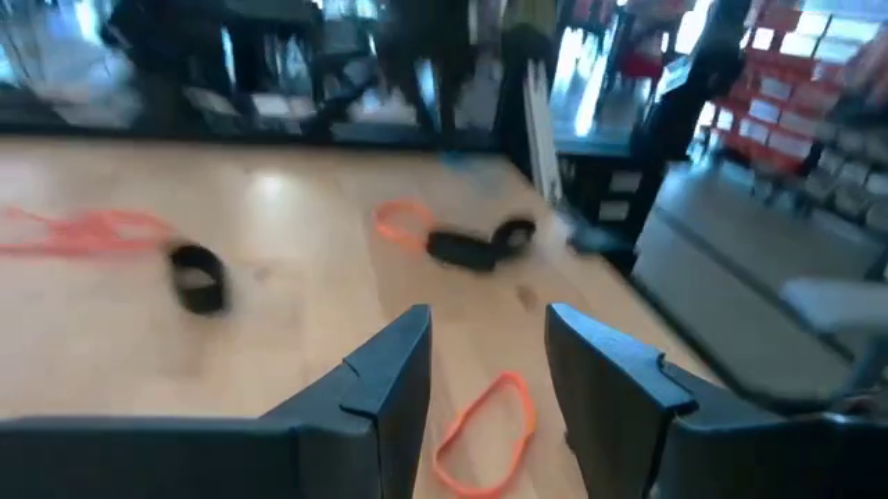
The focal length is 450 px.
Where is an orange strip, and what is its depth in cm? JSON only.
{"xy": [509, 379], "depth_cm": 24.4}
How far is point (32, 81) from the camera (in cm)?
46.4
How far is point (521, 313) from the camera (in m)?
0.29
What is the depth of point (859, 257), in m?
2.41
